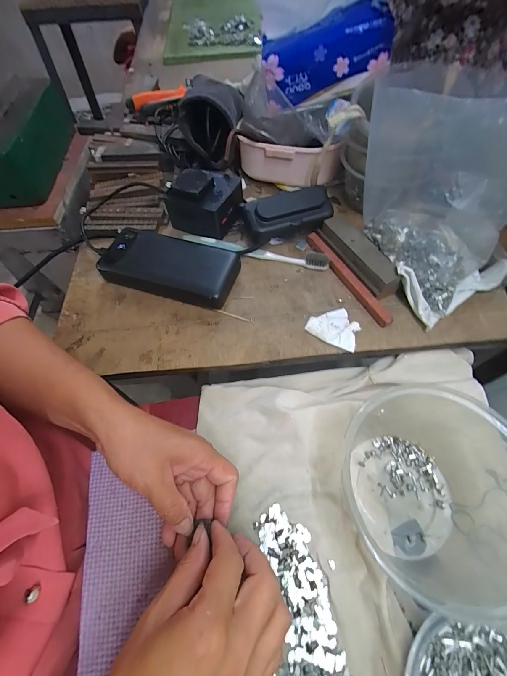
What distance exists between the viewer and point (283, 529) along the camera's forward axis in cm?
24.0

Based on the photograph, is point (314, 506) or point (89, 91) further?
point (89, 91)

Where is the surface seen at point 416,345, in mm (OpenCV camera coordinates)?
(167, 9, 300)

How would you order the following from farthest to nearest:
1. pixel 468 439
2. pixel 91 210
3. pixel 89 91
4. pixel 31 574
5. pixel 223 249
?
pixel 89 91
pixel 91 210
pixel 223 249
pixel 468 439
pixel 31 574

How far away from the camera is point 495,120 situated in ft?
0.931

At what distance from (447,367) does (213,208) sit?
1.047ft

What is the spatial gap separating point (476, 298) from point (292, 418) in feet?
0.816

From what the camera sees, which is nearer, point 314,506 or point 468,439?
point 314,506

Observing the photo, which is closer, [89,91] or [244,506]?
[244,506]

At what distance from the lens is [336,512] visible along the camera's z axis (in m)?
0.249

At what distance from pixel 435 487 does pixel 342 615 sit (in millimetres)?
133

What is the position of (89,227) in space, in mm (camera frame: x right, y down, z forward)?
(-219, -147, 391)

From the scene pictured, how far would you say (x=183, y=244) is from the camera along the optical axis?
13.77 inches

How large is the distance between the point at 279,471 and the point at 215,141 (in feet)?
1.393

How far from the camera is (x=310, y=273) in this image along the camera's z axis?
0.349 m

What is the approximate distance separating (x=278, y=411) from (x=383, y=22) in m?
0.414

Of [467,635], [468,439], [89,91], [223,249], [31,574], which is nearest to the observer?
[467,635]

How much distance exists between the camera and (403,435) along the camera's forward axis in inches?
11.14

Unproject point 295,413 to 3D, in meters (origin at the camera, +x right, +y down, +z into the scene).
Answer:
(0.040, 0.073, 0.275)

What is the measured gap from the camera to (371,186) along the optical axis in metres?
0.324

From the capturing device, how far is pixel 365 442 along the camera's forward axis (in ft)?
0.929

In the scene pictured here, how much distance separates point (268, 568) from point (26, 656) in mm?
186

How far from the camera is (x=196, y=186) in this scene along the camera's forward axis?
1.129ft
